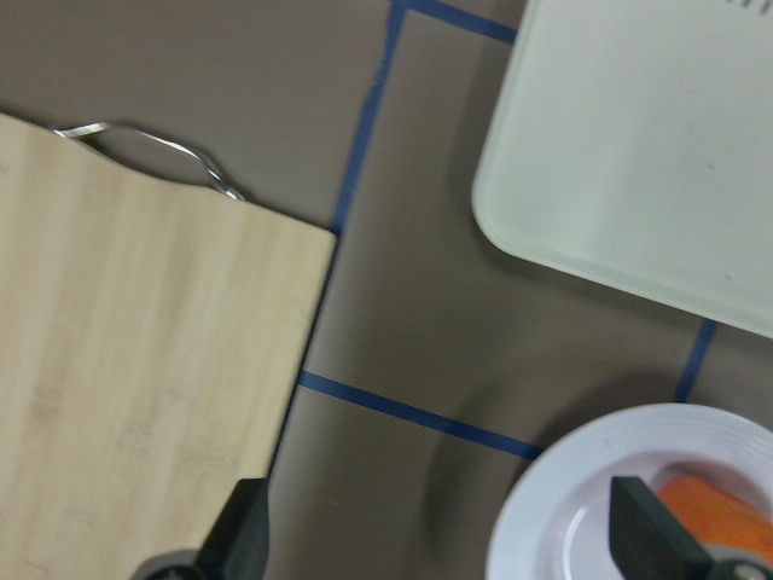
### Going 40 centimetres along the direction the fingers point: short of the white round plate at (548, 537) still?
no

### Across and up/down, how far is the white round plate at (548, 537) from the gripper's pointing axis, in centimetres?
right 8.6 centimetres, then down 11.6 centimetres

